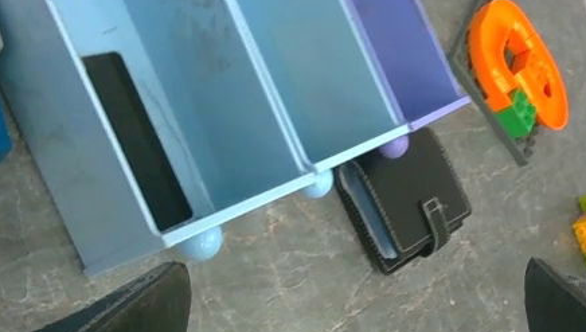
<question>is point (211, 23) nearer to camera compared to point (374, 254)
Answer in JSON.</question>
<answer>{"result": true}</answer>
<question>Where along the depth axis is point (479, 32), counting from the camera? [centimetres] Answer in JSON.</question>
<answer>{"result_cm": 49.6}</answer>
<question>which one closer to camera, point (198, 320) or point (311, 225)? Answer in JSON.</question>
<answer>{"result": "point (198, 320)"}</answer>
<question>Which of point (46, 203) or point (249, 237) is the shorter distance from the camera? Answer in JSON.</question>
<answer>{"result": "point (46, 203)"}</answer>
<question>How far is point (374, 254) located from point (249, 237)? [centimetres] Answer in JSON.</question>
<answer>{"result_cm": 8.9}</answer>
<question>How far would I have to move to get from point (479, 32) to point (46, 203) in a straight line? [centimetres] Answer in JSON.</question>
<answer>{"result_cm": 38.2}</answer>
